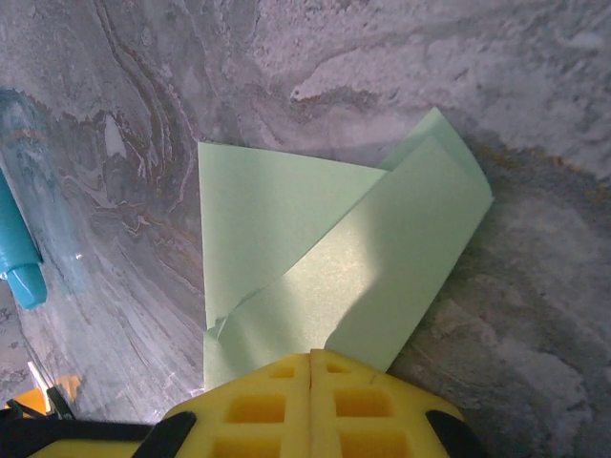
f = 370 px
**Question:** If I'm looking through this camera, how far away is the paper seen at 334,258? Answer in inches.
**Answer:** 3

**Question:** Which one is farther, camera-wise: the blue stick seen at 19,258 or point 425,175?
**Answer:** blue stick seen at 19,258

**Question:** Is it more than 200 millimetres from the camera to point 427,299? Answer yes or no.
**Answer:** no

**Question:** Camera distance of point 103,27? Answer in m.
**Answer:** 0.14

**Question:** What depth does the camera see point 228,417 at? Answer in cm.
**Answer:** 7

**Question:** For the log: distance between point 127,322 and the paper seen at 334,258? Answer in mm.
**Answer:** 164

